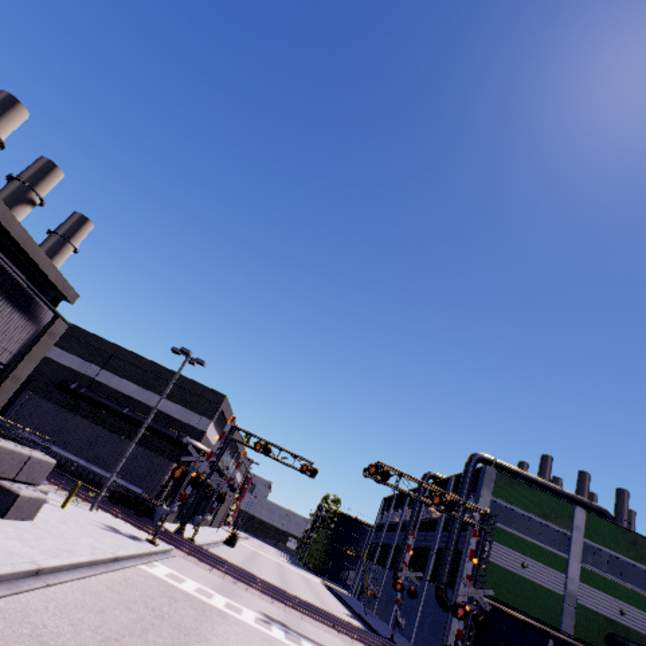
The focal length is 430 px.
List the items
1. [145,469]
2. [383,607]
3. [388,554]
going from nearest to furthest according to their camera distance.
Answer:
[145,469] < [383,607] < [388,554]

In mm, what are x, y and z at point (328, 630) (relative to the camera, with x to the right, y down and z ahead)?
(317, 16831, 24483)

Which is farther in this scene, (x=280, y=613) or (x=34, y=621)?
(x=280, y=613)

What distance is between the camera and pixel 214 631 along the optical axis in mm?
14035

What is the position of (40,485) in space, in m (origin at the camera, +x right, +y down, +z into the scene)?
(-10.91, 6.25, 17.10)

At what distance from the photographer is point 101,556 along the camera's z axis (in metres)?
14.9

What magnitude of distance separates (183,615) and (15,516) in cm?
620

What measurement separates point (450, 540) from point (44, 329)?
3371cm

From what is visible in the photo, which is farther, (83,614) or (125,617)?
(125,617)

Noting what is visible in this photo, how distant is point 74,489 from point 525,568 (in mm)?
33501

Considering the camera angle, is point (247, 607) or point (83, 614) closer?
point (83, 614)

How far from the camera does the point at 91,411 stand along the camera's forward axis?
37.1 m

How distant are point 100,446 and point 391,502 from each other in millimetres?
48085

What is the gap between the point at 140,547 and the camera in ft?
67.1

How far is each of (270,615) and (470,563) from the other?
11080 mm

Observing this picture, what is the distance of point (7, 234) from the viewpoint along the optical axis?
22.8 meters

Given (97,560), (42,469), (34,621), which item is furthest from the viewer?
(42,469)

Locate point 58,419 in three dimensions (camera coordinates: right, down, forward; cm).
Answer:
(-1930, 699, 3201)

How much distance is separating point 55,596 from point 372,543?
219ft

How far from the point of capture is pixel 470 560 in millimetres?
24343

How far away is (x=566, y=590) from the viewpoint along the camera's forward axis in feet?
113

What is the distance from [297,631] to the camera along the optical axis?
2065 cm

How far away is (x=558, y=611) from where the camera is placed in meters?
34.1
